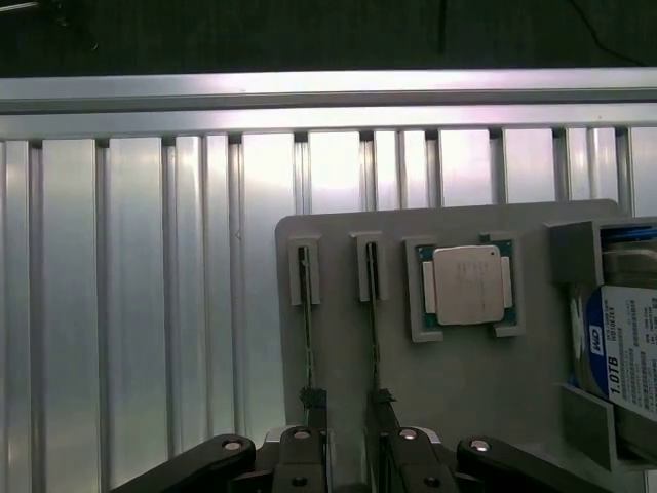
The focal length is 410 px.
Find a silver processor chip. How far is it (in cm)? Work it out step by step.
Position in the image: (466, 271)
Edges: (465, 247), (471, 324)
Apparent size = √((471 − 465)² + (324 − 247)²) = 77 px
True size ≈ 4.2 cm
Distance from the camera = focal length × true size ÷ apparent size = 410 × 4.2 ÷ 77 = 22.4 cm
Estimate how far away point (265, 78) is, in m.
0.247
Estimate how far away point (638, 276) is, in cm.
18.1
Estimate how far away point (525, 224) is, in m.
0.239
